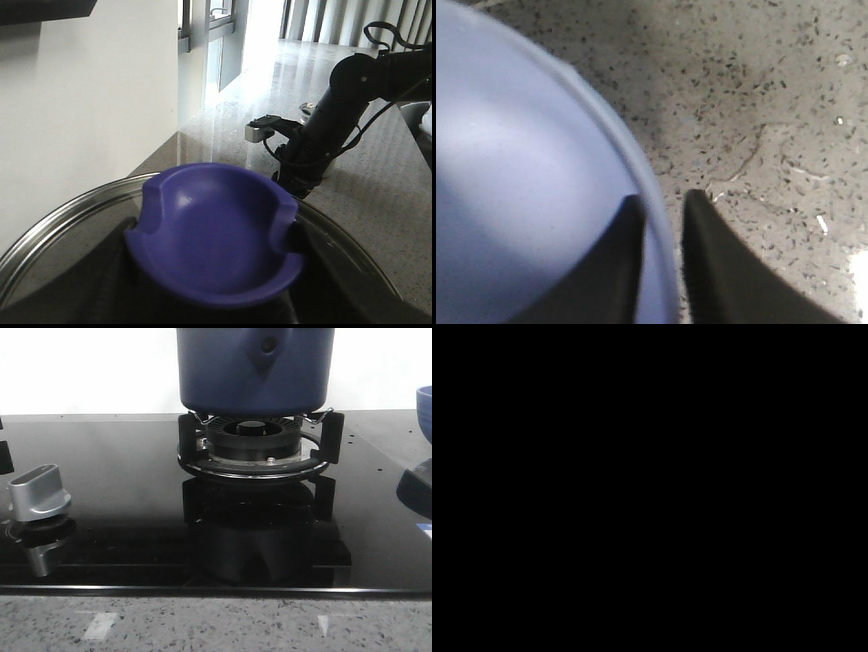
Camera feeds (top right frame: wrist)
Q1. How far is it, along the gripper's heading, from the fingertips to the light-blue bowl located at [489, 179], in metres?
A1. 0.047

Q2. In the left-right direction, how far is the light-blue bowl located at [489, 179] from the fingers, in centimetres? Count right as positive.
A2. -6.8

